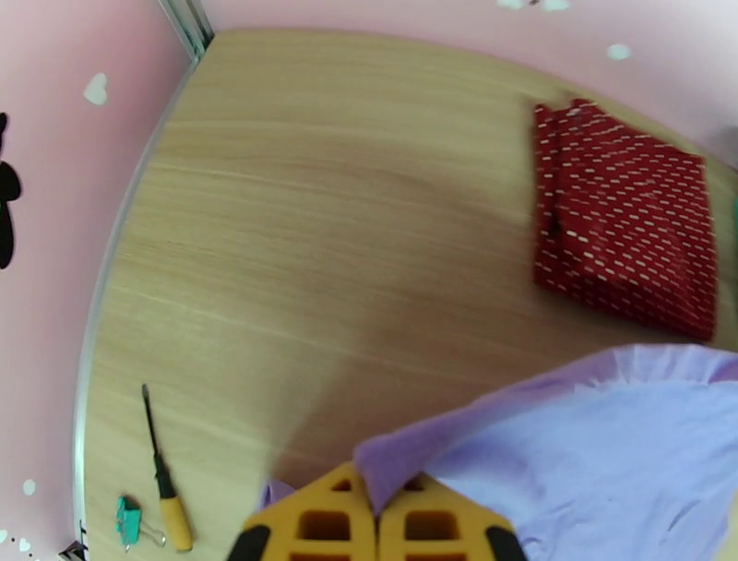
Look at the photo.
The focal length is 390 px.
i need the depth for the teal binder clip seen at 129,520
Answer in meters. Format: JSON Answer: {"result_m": 0.261}
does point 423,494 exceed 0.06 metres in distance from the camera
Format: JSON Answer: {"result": true}
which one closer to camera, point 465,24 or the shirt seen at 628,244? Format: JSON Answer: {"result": "shirt seen at 628,244"}
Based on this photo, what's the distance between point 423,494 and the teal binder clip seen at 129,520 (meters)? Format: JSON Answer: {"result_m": 0.362}
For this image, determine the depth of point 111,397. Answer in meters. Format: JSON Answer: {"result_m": 0.297}
